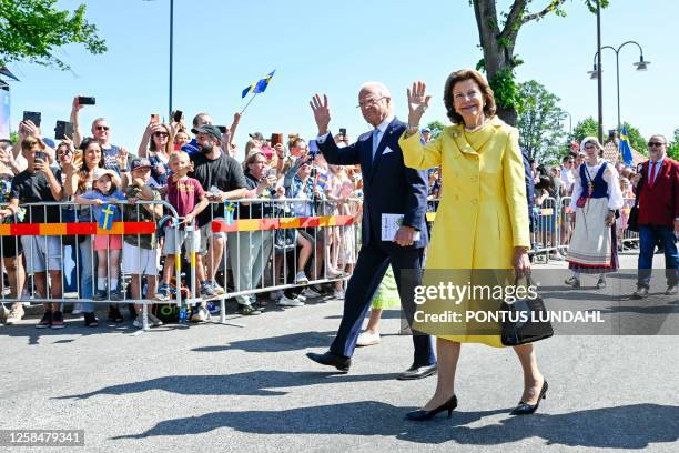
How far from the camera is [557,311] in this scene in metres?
8.15

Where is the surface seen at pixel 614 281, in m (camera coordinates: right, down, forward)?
(4.61, 0.92, 11.97)

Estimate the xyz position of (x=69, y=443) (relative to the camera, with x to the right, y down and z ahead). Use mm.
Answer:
(-1476, 1185, 3895)

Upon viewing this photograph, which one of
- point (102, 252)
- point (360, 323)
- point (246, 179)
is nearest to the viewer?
point (360, 323)

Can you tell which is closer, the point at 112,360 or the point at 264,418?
the point at 264,418

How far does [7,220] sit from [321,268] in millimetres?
3939

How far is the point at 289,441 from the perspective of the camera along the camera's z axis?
389 centimetres

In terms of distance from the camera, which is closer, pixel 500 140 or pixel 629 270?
pixel 500 140

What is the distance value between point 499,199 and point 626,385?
1877 mm

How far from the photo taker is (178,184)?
7.66 meters

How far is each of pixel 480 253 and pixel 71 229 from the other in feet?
17.1

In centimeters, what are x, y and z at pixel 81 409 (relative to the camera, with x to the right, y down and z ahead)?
(-164, 116, 454)

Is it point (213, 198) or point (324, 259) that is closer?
point (213, 198)

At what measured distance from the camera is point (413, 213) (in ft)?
17.1

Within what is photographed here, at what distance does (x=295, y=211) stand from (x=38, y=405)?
522 centimetres

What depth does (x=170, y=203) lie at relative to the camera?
7559mm

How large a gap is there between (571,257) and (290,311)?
4.47m

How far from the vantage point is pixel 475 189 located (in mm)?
4207

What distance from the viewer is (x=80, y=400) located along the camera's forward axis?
4750mm

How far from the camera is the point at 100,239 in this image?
778cm

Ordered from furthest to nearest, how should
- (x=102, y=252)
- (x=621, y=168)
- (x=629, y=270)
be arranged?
1. (x=621, y=168)
2. (x=629, y=270)
3. (x=102, y=252)

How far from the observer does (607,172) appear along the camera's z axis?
33.3 feet

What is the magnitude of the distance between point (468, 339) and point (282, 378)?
5.72ft
